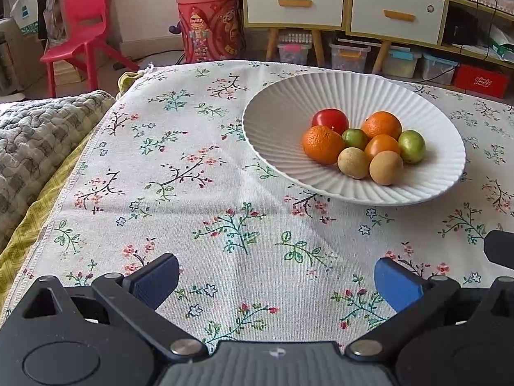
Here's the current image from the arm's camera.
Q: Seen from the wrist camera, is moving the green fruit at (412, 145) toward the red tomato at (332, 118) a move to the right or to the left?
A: Left.
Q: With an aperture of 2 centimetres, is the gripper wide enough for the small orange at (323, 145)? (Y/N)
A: N.
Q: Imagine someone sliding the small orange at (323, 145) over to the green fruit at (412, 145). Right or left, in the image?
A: Right.
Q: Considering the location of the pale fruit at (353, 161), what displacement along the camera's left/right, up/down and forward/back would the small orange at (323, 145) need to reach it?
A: 2.3 centimetres to the right, 1.4 centimetres down and 0.9 centimetres back.
